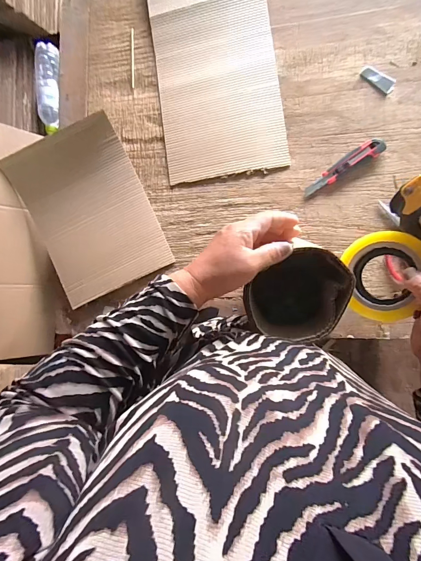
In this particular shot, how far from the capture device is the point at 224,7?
28.23 inches

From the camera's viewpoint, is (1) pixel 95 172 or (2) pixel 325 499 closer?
(2) pixel 325 499

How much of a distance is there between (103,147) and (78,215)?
173 mm

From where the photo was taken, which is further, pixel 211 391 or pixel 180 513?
pixel 211 391

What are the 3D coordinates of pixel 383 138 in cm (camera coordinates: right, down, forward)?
(37.1, -30.4, 64.6)

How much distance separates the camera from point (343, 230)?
26.05 inches

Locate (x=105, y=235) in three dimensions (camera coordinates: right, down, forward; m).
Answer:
(-0.261, -0.113, 0.754)

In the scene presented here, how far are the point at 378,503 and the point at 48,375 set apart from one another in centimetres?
26.6

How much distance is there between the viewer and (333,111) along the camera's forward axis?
26.01 inches

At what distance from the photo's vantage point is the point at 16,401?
0.266 m

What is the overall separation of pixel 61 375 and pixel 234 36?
816 millimetres

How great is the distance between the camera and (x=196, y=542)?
0.127 m

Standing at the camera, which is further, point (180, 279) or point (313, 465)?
point (180, 279)

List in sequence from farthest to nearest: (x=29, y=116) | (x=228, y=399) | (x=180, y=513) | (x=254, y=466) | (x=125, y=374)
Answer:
(x=29, y=116)
(x=125, y=374)
(x=228, y=399)
(x=254, y=466)
(x=180, y=513)

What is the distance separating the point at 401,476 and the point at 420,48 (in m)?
0.833

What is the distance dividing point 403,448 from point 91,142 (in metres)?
0.790

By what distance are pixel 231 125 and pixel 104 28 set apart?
41.5 cm

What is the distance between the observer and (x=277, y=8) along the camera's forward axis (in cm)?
68.6

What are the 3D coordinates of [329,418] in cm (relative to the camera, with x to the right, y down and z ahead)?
(8.1, 9.4, 20.5)

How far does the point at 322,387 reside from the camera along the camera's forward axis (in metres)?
0.241

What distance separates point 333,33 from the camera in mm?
682

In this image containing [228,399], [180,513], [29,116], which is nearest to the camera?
[180,513]

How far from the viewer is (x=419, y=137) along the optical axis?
636 mm
